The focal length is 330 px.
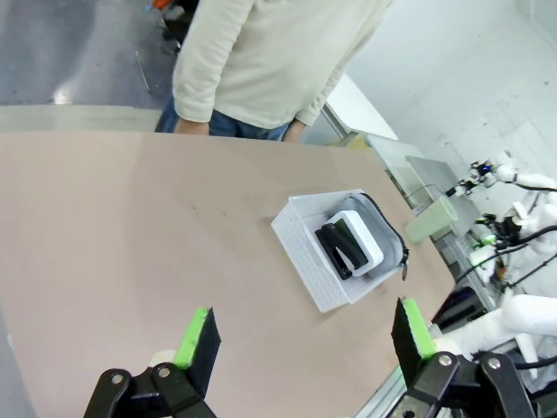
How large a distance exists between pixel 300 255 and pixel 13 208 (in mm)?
464

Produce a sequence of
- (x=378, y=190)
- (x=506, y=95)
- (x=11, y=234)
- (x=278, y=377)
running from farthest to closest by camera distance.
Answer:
1. (x=506, y=95)
2. (x=378, y=190)
3. (x=278, y=377)
4. (x=11, y=234)

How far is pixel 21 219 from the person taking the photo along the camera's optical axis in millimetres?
326

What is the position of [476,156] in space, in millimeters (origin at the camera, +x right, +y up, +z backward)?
(1909, 510, -2742)

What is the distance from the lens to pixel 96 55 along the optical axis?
73.12 inches

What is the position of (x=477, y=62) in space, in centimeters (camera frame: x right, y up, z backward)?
(187.6, 138.8, -248.1)

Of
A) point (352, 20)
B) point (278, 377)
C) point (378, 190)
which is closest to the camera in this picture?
point (278, 377)

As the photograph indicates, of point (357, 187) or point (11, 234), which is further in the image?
point (357, 187)

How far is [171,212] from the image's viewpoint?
492 mm

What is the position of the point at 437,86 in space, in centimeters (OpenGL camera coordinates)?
(156.4, 121.3, -281.4)

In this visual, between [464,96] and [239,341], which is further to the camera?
[464,96]

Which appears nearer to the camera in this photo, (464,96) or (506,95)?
(506,95)

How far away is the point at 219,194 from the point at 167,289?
22.0 cm

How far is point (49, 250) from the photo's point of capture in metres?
0.334

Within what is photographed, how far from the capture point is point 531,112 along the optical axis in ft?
7.438

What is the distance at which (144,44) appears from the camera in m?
2.262

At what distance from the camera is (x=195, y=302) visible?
1.405 ft

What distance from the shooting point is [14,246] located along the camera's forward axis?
0.303 meters

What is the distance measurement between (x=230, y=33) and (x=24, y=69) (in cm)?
174.2

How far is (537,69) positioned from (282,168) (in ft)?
9.622

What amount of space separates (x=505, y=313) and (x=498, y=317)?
0.032m

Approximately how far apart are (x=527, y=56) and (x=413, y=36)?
1189 mm

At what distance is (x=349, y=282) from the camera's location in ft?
2.169
